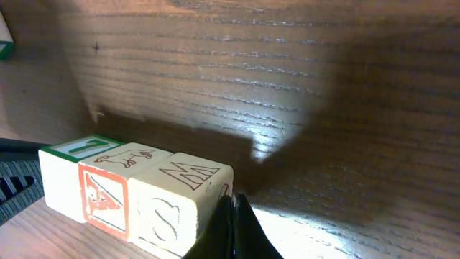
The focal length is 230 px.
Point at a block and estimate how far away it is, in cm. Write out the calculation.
Location: (60, 157)
Edge pixels: (52, 207), (84, 137)
Apparent span = √((84 - 52)² + (207 - 137)²) = 77 px
Physical span ≈ 3.7 cm
Distance from the camera = focal length × physical span / apparent span = 230 × 3.7 / 77 = 11.1 cm
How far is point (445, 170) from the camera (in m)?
0.070
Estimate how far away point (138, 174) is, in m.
0.091
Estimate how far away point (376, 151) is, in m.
0.076
